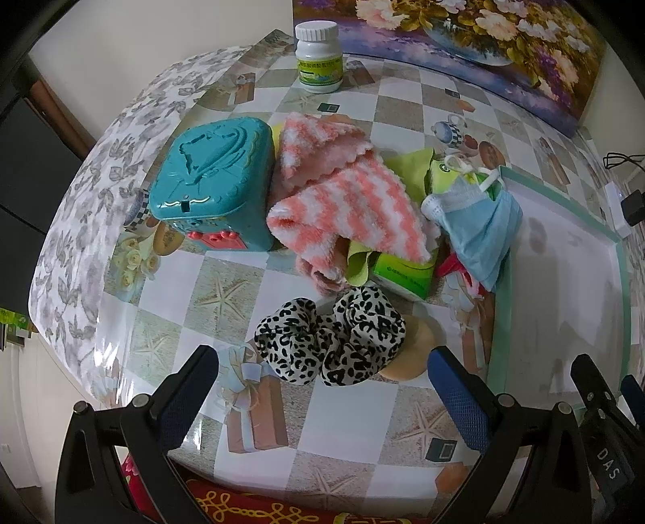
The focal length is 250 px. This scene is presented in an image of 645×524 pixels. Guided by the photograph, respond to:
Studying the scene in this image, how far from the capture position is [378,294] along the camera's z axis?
16.5cm

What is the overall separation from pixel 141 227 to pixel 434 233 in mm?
284

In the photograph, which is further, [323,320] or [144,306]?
[144,306]

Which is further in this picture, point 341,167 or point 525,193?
point 525,193

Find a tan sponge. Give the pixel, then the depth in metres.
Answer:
[407, 351], 0.159 metres

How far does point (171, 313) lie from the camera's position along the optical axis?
0.20 m

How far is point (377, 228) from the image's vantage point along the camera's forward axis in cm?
14.1

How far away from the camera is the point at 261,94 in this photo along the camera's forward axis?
10.84 inches

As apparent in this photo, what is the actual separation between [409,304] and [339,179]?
4.31 inches

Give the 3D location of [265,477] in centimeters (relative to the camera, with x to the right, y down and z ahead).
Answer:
(-4.5, 16.1, 14.6)

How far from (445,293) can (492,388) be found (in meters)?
0.09

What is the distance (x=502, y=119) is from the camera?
0.25m

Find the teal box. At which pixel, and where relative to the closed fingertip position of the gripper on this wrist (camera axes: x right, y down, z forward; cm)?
(214, 181), offset (-6.2, -8.9, -0.5)

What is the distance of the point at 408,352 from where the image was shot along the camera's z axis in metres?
0.16

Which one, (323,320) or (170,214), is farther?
(323,320)

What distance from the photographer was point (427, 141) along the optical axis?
23.5cm

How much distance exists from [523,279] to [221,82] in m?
0.47

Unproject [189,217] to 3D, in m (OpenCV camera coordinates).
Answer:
(-0.079, -0.035, 0.130)

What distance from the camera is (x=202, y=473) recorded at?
146 millimetres
